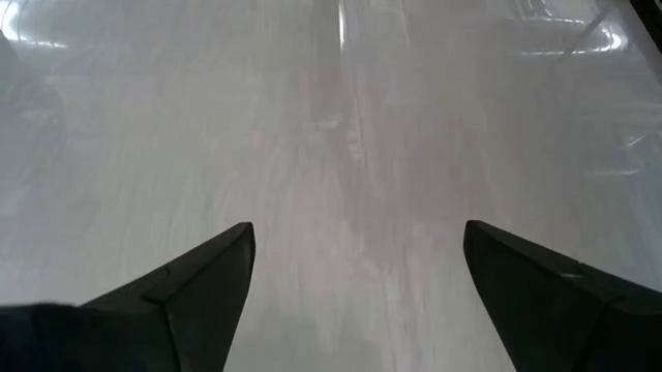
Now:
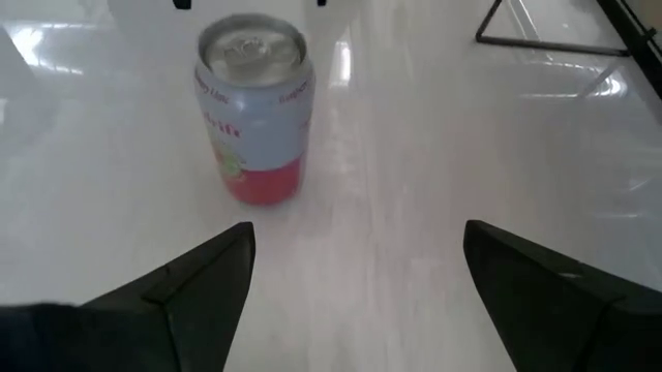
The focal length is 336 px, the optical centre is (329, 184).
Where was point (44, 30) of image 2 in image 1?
[21, 2]
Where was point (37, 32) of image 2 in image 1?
[13, 4]
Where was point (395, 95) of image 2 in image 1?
[387, 58]
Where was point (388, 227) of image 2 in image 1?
[381, 191]
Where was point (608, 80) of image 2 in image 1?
[608, 33]
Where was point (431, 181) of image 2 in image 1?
[424, 144]
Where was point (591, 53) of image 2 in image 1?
[591, 2]
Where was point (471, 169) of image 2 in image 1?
[464, 131]
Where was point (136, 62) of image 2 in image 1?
[120, 34]
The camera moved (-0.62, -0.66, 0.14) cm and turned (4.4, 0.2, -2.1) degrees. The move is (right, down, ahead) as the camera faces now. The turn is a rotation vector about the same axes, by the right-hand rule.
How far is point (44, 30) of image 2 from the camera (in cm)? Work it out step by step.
Match in image 1: (21, 2)
Lens distortion: small
Corrected for the turn = (21, 2) rotated by (-4.4, -0.2, 2.1) degrees = (37, 23)
Parallax in x = 37 - 44 = -7 px, too small to triangulate
Depth ≈ 31.8 cm
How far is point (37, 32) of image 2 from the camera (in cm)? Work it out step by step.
Match in image 1: (13, 4)
Lens distortion: small
Corrected for the turn = (13, 4) rotated by (-4.4, -0.2, 2.1) degrees = (29, 25)
Parallax in x = 29 - 37 = -8 px, too small to triangulate
Depth ≈ 31.5 cm
